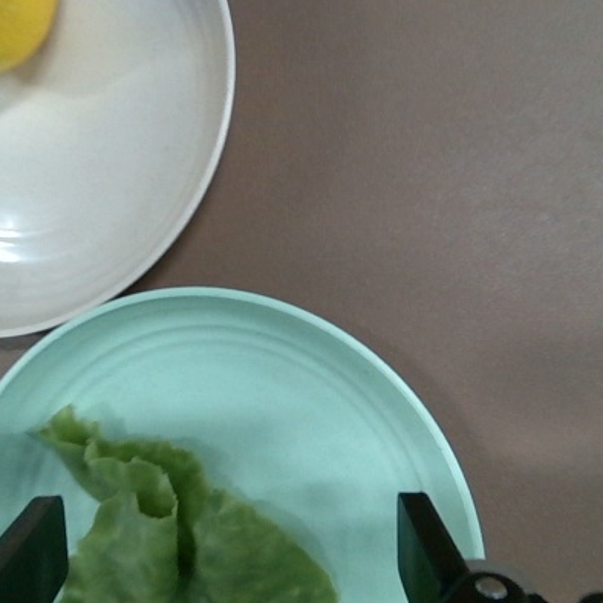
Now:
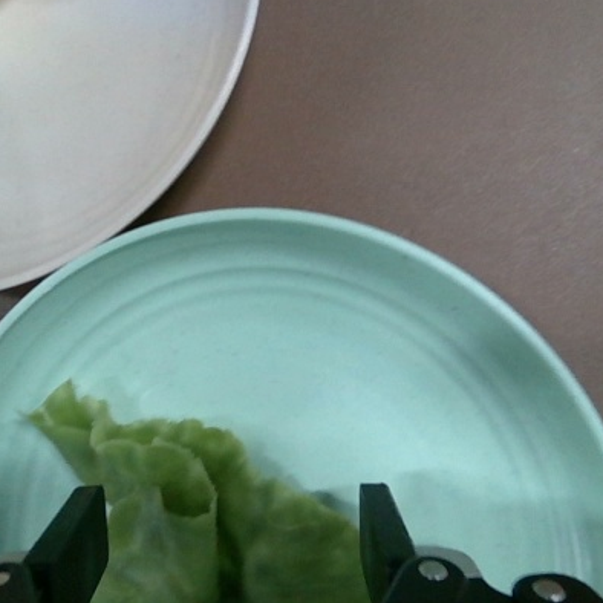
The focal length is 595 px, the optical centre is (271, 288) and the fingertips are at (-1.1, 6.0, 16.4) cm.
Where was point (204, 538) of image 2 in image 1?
[167, 533]
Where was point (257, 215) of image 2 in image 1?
[220, 293]
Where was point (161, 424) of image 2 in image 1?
[140, 442]
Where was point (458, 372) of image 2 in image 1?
[367, 416]
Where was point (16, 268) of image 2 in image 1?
[32, 317]
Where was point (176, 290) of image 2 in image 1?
[157, 338]
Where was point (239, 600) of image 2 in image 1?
[192, 578]
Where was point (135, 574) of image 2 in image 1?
[115, 556]
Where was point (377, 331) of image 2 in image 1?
[310, 381]
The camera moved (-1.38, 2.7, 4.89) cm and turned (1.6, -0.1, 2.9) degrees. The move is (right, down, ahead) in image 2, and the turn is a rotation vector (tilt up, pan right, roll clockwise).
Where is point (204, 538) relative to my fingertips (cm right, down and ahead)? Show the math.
Same point in image 1: (167, 533)
Lens distortion: small
With the camera's turn undone = (167, 533) rotated by (-1.6, 0.1, -2.9) degrees = (180, 558)
Shift in x = 180 - 204 = -24 px
Pixels from centre = 180 - 271 = -91 px
Depth = (focal length * move right - pixels from centre * move ahead) / shift = (595 * (-1.38) - (-91) * 4.89) / (-24) = (-821.1 - (-444.99)) / (-24) = -376.11 / (-24) = 15.7 cm
Right of the camera = (x - centre x) * depth / focal length = (204 - 271) * 15.7 / 595 = -1.8 cm
Down from the camera = (y - centre y) * depth / focal length = (538 - 288) * 15.7 / 595 = 6.6 cm
From the fingertips = (right, down, depth) - fingertips = (-1.8, 6.6, 15.7) - (-1.1, 6.0, 16.4) = (-0.7, 0.6, -0.7) cm
Between the fingers? yes
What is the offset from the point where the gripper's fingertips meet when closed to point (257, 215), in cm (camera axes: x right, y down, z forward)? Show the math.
Same point in image 1: (220, 293)
Lens distortion: small
With the camera's turn undone = (220, 293) rotated by (-1.6, 0.1, -2.9) degrees = (222, 312)
Shift in y = 312 - 215 = 97 px
Pixels from centre = 312 - 288 = 24 px
Depth = (focal length * move down - pixels from centre * move ahead) / shift = (595 * 2.7 - 24 * 4.89) / 97 = (1606.5 - 117.36) / 97 = 1489.14 / 97 = 15.4 cm
Right of the camera = (x - centre x) * depth / focal length = (257 - 271) * 15.4 / 595 = -0.4 cm
Down from the camera = (y - centre y) * depth / focal length = (215 - 288) * 15.4 / 595 = -1.9 cm
From the fingertips = (right, down, depth) - fingertips = (-0.4, -1.9, 15.4) - (-1.1, 6.0, 16.4) = (0.7, -7.9, -1.0) cm
Between the fingers? no
